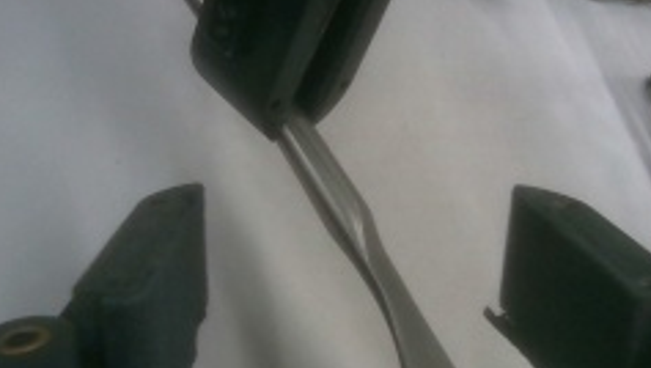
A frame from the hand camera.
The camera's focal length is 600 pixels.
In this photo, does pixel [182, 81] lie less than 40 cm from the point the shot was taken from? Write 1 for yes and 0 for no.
1
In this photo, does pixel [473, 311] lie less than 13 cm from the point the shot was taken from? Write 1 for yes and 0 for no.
0
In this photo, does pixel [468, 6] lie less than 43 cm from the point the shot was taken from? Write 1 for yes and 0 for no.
1
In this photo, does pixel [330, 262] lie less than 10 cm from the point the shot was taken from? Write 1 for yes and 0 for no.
0
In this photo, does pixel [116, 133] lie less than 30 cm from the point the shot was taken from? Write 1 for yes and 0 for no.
1
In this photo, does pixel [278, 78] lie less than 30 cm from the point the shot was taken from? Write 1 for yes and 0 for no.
1
